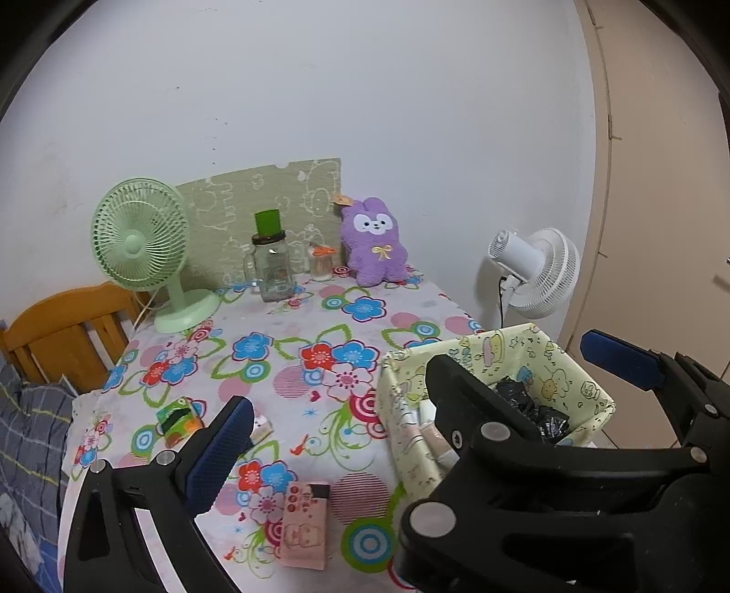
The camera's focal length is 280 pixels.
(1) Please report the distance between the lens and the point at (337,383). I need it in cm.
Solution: It's roughly 36.5cm from the lens.
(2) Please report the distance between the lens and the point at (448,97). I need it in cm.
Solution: It's roughly 55.7cm from the lens.
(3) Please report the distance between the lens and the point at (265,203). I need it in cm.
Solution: It's roughly 59.0cm from the lens.
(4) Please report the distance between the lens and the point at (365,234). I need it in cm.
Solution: It's roughly 59.3cm from the lens.
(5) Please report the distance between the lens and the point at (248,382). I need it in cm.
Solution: It's roughly 36.6cm from the lens.
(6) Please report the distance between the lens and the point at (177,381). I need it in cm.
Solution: It's roughly 36.2cm from the lens.
